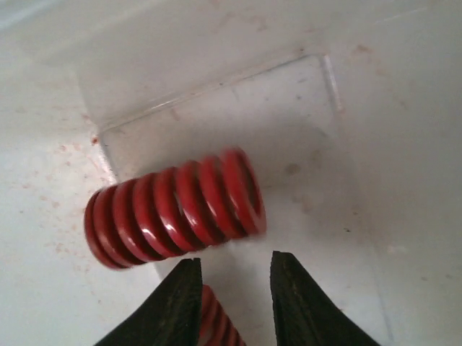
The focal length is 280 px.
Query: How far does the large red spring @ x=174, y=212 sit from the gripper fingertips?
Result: 2.9 cm.
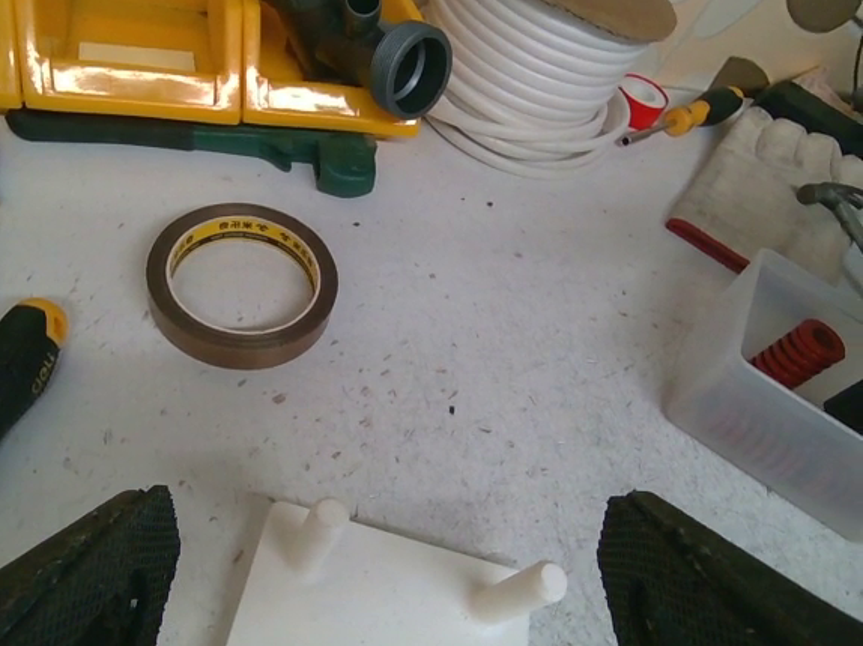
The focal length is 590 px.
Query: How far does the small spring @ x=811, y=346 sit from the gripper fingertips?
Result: 35.0 cm.
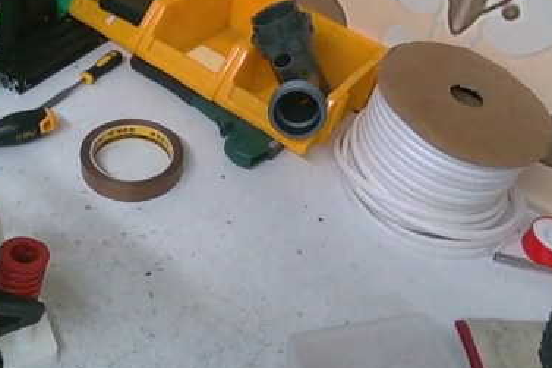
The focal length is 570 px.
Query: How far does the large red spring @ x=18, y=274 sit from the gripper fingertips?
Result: 31.5 cm.
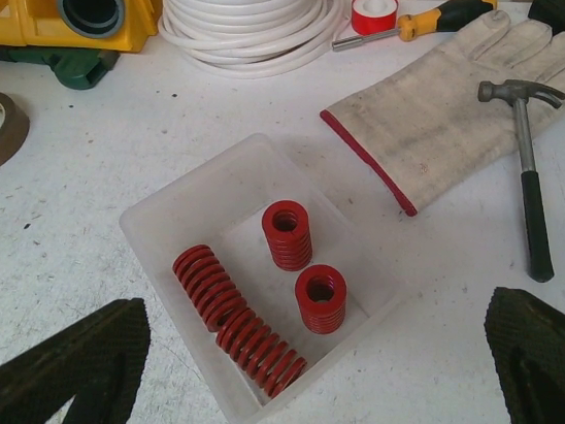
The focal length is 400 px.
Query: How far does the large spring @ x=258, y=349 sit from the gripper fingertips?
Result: 15.7 cm.
